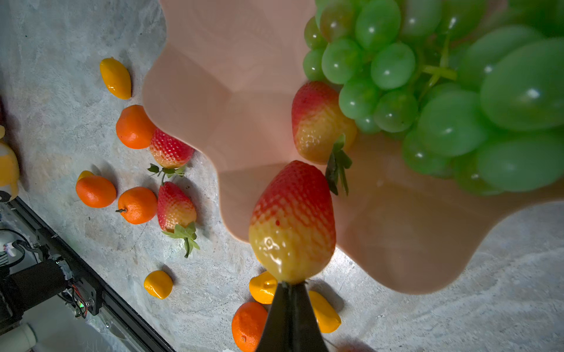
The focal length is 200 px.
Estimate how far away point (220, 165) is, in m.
0.137
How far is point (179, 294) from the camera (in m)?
0.269
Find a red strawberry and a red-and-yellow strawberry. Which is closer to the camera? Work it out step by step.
Red strawberry: at (292, 220), depth ≈ 8.7 cm
Red-and-yellow strawberry: at (320, 123), depth ≈ 11.3 cm
Compare the depths: 8.7 < 11.3
Answer: red strawberry
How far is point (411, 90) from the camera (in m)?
0.088
